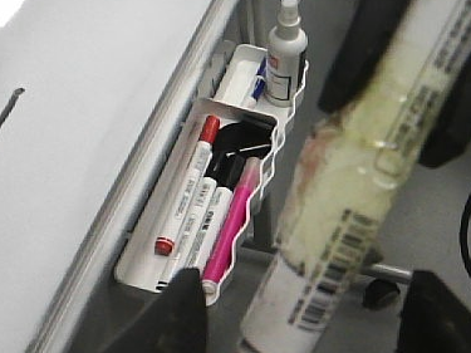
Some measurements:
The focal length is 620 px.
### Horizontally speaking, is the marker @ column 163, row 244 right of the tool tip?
nope

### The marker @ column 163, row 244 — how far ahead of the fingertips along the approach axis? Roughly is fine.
about 35 cm

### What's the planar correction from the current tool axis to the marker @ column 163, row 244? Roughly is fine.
left 11 cm, then down 19 cm

